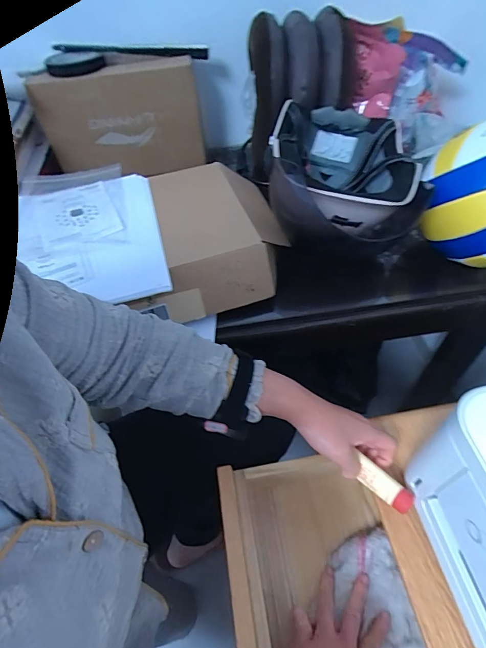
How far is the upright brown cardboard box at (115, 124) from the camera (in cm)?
76.9
